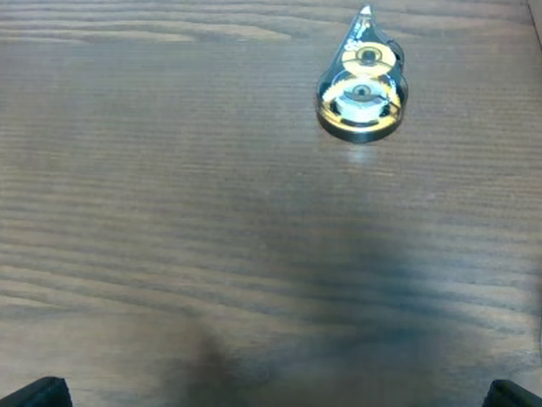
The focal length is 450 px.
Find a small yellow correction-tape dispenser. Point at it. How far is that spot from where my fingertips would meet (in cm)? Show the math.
Where the fingertips would meet: pixel (268, 403), depth ≈ 9.5 cm
Small yellow correction-tape dispenser: pixel (361, 86), depth ≈ 22.7 cm
Forward = object depth - fingertip depth = 22.7 - 9.5 = 13.2 cm
Right of the fingertips ≈ 4.6 cm
Down from the fingertips ≈ -11.6 cm
Total distance = sqrt(forward^2 + right^2 + down^2) = sqrt(13.2^2 + 4.6^2 + (-11.6)^2) = 18.2 cm
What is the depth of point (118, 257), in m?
0.208
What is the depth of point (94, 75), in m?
0.271
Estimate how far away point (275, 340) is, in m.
0.182
